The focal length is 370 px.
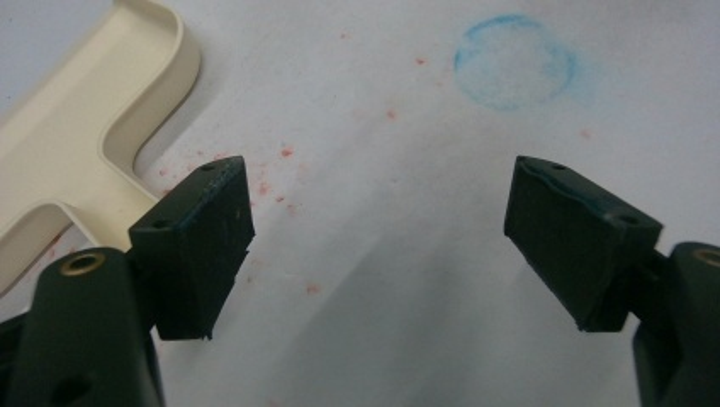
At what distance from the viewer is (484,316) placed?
11.4 centimetres

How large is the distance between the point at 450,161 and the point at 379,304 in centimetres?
5.8

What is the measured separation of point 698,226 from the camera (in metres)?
0.111

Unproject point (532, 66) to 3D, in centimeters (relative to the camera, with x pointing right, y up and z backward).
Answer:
(6.8, 5.4, -14.5)

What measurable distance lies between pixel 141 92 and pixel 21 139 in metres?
0.095

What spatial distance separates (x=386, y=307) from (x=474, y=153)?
6.4 cm

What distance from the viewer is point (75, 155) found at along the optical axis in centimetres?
18.2

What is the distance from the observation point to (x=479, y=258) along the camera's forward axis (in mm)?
121

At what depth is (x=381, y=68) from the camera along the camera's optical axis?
6.38 inches

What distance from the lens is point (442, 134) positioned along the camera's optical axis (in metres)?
0.142

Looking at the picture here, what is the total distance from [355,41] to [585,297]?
0.143 metres

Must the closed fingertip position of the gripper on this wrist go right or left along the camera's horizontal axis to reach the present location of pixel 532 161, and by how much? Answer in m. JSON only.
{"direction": "right", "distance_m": 0.040}

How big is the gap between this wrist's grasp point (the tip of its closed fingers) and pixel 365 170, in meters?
0.036

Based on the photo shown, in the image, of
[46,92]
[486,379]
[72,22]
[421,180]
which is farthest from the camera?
[72,22]

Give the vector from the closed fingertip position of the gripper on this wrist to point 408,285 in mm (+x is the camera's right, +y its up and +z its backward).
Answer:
(11, -32, -15)

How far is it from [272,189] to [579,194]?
108 millimetres

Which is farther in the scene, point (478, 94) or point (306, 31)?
point (306, 31)

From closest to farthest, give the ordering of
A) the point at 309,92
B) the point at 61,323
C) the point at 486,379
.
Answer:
the point at 61,323
the point at 486,379
the point at 309,92

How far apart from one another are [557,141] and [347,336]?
3.94 inches

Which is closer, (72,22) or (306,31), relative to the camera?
(306,31)

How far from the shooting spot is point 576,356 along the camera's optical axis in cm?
10.4

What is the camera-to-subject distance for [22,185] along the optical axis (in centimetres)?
18.2

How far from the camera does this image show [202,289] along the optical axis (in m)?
0.077

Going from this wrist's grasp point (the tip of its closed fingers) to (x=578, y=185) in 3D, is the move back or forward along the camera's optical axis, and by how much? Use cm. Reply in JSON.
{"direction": "back", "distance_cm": 2.5}

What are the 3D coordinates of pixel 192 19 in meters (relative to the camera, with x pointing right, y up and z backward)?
(-0.095, 0.104, -0.207)

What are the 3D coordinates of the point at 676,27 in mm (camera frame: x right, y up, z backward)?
(120, 67, -138)

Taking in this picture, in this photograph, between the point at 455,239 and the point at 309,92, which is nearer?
the point at 455,239
